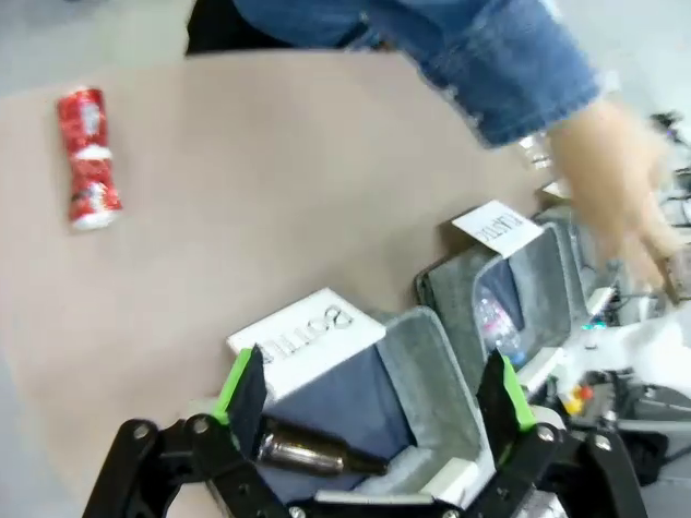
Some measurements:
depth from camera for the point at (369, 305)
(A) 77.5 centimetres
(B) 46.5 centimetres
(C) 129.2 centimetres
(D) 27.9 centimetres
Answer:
B
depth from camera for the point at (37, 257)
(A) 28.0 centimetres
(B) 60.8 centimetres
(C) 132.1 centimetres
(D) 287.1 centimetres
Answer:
A
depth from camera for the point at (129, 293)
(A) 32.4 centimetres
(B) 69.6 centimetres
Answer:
A
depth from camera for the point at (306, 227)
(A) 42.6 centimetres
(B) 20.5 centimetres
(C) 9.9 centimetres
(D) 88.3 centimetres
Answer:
A
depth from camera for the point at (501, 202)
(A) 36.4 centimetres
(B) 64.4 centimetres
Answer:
B
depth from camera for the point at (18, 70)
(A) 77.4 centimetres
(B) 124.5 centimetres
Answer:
A
